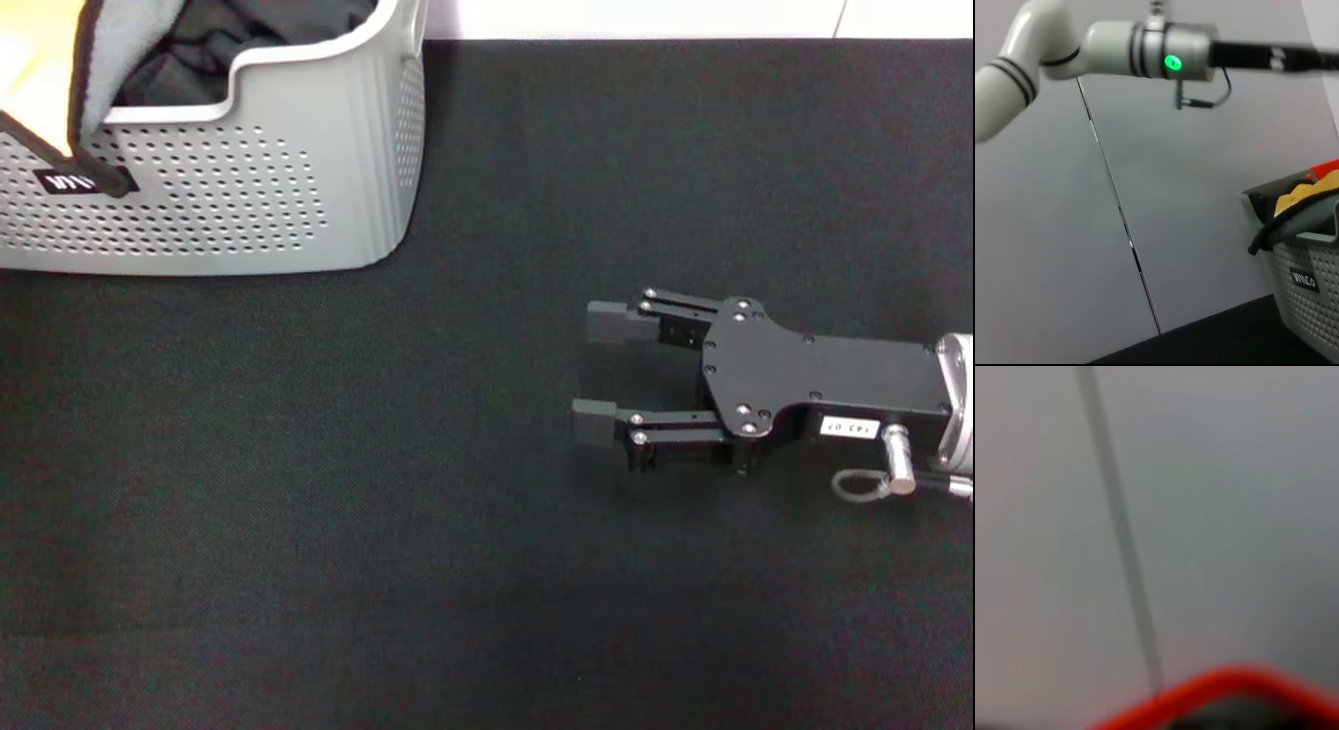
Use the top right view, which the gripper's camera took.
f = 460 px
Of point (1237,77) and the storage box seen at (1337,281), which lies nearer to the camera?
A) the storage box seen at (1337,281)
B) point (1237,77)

A

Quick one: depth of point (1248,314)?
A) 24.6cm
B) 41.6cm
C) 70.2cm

C

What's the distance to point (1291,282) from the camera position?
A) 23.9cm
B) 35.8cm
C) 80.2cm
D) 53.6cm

D

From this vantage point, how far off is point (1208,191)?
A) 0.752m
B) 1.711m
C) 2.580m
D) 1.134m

A

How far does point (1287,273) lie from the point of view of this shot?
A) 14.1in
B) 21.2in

B

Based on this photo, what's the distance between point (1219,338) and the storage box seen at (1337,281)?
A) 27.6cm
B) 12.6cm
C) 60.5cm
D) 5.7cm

A

